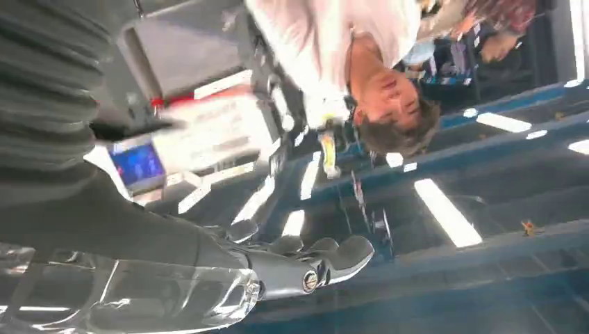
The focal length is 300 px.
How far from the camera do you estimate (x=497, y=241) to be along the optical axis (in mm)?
2218

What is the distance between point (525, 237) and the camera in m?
2.142

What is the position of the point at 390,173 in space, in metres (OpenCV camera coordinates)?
(1.456, 0.069, 4.616)

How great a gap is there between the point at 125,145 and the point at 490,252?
8.039 ft

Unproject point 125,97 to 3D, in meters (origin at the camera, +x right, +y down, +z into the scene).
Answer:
(-0.708, -0.297, 1.246)

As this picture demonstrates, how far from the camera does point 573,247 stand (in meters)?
2.113

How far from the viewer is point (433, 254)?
230.8cm

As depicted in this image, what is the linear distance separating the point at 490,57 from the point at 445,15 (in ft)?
2.258

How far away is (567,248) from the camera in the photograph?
2123 mm

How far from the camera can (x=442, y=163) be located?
438.2cm

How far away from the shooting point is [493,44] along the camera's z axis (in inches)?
75.06

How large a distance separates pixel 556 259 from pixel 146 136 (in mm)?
2736

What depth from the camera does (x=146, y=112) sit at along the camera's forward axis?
1312mm

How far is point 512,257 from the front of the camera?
2215mm

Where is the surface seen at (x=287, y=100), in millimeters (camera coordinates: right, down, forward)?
(-51, -487, 2143)
